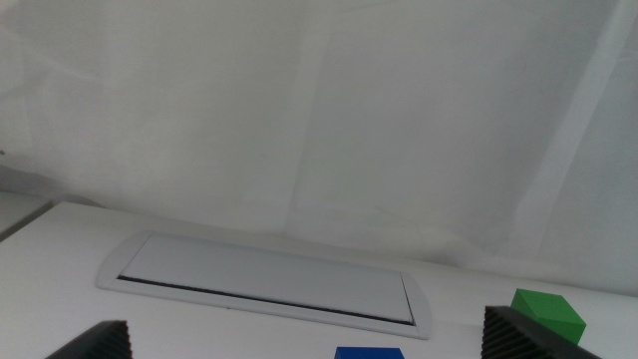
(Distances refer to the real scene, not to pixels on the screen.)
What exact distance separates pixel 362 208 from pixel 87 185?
0.349 m

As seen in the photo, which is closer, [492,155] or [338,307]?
[338,307]

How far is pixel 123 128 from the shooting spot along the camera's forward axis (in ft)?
1.771

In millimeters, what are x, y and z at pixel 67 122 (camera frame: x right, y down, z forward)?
(-299, -69, 541)

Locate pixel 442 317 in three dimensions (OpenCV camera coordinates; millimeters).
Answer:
(134, 149, 492)

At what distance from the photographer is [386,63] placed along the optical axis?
0.498 meters

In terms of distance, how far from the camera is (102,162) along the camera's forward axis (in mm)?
560

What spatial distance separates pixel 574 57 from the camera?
0.497 meters

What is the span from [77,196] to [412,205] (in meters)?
0.426

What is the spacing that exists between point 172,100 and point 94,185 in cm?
16.1

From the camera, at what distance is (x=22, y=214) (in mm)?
539

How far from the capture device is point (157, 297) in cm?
42.7

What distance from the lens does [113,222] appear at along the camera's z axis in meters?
0.544

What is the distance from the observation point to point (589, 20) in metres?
0.482

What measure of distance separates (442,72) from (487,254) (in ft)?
0.823

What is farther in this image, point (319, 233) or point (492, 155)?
point (319, 233)

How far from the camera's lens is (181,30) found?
490mm

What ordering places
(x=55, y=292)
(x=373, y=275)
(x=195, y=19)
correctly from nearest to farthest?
(x=55, y=292) → (x=195, y=19) → (x=373, y=275)

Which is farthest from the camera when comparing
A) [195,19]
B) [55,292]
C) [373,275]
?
[373,275]

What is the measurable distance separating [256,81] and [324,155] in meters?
0.116

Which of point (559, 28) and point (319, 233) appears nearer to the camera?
point (559, 28)

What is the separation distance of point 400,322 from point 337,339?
0.079 meters

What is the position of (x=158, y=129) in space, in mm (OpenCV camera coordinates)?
(-190, -60, 538)
